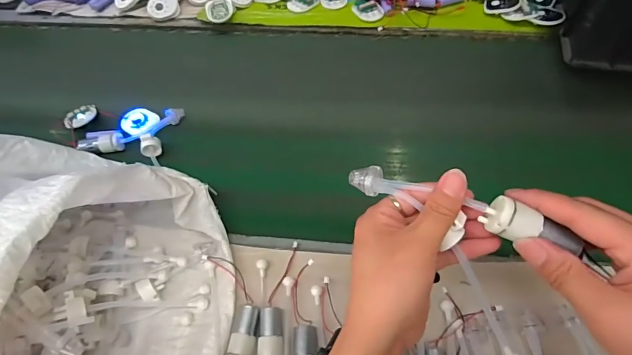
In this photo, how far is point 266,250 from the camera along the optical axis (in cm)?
47.1

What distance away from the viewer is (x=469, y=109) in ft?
2.049

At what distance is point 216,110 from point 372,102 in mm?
269

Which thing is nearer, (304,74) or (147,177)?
(147,177)

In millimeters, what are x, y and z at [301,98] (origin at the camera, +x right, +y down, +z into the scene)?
(-26, -141, 693)

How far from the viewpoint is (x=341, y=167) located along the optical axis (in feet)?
2.210

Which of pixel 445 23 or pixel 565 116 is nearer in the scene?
pixel 565 116

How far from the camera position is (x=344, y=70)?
699mm

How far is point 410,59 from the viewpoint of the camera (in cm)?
67.8

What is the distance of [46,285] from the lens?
44.4 centimetres

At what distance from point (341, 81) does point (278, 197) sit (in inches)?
9.24

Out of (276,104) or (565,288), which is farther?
(276,104)

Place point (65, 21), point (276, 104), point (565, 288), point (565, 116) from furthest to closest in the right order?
point (65, 21)
point (276, 104)
point (565, 116)
point (565, 288)

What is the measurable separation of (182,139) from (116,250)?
0.203m

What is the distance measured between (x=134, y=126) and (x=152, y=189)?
0.714ft

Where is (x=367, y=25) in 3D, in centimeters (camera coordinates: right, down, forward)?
(9.3, -27.2, 69.9)

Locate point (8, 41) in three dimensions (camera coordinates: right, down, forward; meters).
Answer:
(-0.622, -0.275, 0.788)

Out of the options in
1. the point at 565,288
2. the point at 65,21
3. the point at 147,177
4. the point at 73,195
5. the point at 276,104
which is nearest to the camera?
the point at 565,288

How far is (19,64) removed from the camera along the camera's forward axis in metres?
0.766

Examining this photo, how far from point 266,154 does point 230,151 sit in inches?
2.37

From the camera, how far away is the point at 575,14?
0.623 metres

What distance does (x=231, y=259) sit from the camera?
0.451m

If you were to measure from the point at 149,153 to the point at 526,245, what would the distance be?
48.6 cm
